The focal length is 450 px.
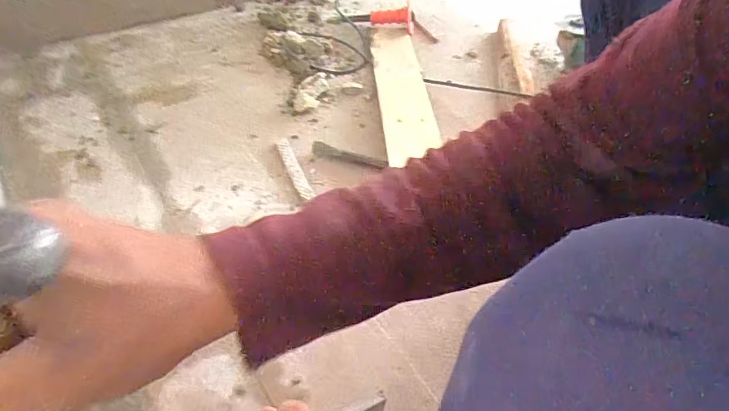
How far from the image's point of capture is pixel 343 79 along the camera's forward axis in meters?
0.824

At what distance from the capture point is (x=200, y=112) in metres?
0.751

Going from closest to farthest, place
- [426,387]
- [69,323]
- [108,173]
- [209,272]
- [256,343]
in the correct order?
1. [69,323]
2. [209,272]
3. [256,343]
4. [426,387]
5. [108,173]

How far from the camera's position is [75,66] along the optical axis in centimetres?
79.0

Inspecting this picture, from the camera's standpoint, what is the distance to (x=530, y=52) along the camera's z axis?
0.951m

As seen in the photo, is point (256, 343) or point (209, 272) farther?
point (256, 343)

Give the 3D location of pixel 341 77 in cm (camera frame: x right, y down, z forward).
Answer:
(-4.3, -23.5, 82.9)

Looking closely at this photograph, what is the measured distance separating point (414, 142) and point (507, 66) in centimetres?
30.7

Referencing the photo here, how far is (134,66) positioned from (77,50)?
112 millimetres

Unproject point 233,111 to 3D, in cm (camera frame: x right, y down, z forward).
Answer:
(-21.8, -15.8, 75.1)

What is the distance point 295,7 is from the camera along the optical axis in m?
0.977

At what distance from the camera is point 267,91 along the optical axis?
79.2 centimetres

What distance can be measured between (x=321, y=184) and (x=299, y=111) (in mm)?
175

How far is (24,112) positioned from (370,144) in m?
0.540

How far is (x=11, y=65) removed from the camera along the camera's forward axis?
0.753 m

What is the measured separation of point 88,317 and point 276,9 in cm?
91.1

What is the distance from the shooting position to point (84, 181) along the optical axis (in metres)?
0.632

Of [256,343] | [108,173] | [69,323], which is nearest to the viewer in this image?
[69,323]

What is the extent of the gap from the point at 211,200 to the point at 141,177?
113 millimetres

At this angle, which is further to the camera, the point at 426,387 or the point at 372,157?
the point at 372,157

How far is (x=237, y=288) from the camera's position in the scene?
10.04 inches

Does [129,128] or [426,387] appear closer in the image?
[426,387]

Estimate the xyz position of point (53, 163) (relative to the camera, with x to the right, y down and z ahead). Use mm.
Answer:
(-445, -60, 644)
